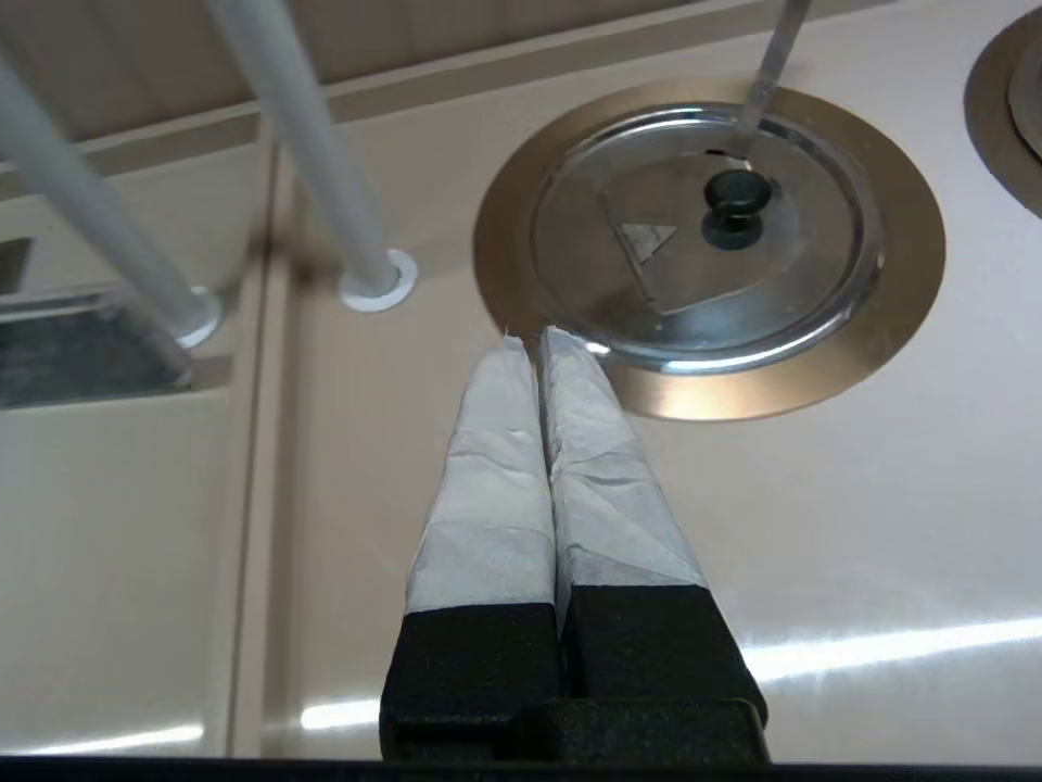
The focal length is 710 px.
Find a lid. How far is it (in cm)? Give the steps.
Pixel: (693, 302)
Edge pixels: (531, 237), (881, 237)
Apparent span = 881 - 531 = 350 px
Real span ≈ 22.6 cm
Distance = focal length · real span / apparent span = 710 · 22.6 / 350 = 45.8 cm
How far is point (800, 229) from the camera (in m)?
0.46
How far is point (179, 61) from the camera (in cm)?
58.1
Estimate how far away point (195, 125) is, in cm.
60.9
